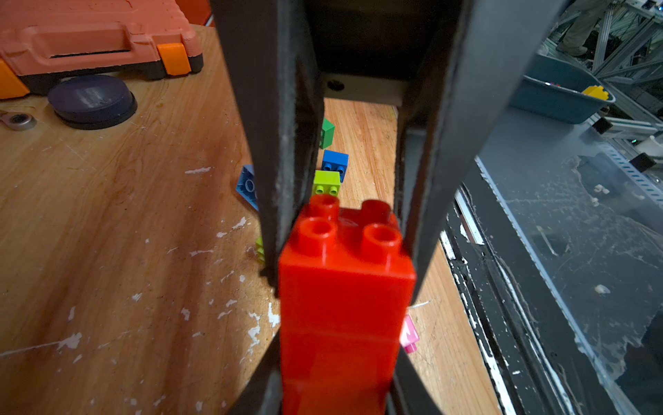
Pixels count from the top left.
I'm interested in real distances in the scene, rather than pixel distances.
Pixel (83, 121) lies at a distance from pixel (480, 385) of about 500 mm.
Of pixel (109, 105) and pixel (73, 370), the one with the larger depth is pixel (109, 105).
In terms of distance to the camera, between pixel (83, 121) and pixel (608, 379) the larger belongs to pixel (83, 121).
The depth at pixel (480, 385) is 207 mm.
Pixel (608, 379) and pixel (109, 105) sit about 615 mm from each other.
